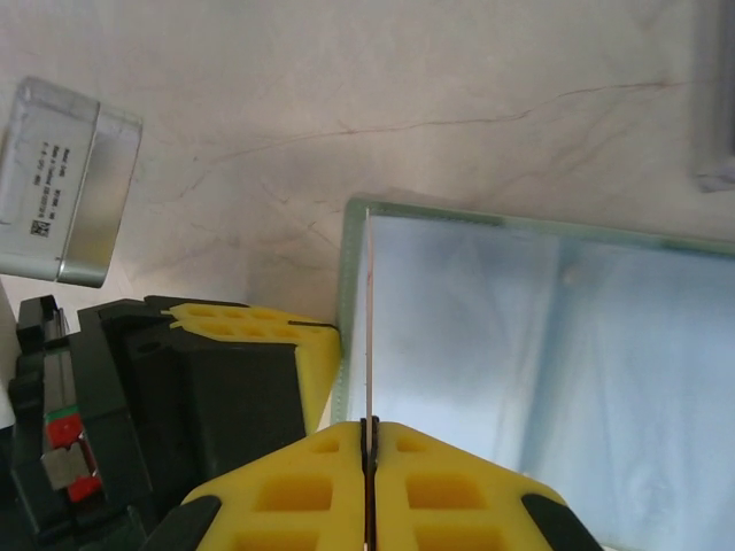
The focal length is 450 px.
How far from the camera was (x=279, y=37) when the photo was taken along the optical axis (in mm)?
169

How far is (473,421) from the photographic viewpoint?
0.165 metres

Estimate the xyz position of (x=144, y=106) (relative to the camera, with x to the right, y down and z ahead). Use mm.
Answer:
(-99, -78, 204)

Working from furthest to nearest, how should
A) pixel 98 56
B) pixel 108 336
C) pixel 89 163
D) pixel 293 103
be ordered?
1. pixel 98 56
2. pixel 293 103
3. pixel 108 336
4. pixel 89 163

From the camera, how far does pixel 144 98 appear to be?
20.3 centimetres

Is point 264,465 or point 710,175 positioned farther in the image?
point 710,175

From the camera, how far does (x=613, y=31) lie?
12.5cm

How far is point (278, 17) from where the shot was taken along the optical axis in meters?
0.168

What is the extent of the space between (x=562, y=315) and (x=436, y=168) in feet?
0.209

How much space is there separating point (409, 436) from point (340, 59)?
0.134 meters

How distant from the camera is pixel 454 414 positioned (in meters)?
0.168

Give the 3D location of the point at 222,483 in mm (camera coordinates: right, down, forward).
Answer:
(-21, 31, 66)

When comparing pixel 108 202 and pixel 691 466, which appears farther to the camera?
pixel 691 466

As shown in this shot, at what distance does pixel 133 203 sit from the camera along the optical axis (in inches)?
8.62

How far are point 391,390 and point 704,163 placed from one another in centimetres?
12.5

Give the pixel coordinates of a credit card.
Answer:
(370, 321)

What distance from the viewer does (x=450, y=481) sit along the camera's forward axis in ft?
0.231

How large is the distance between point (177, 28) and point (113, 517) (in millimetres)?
183
